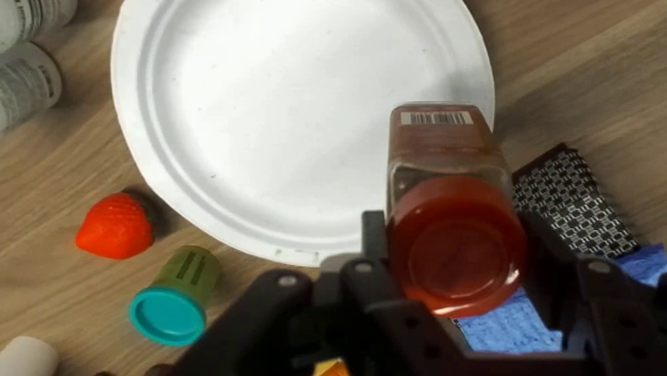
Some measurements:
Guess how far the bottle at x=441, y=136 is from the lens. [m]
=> about 0.185 metres
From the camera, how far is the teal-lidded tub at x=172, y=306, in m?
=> about 0.340 metres
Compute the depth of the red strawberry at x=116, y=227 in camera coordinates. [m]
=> about 0.328 metres
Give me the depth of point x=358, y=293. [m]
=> about 0.114 metres
